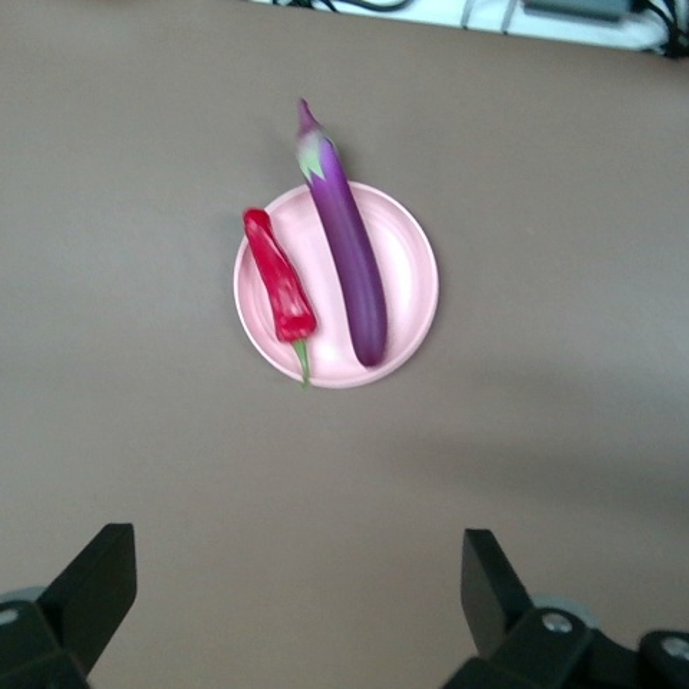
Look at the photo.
For the TCP to aim directly at the chili pepper seen at [293, 315], the required in-plane correction is 1.2 inches to the left and 2.5 inches up.
The lateral move that lines the hand up with the pink plate seen at [402, 247] is 3.0 inches to the right.
The eggplant seen at [319, 161] is at a depth of 19.8 inches.
Depth-wise, along the approach, the chili pepper seen at [293, 315] lies in front of the fingers by 14.9 inches.
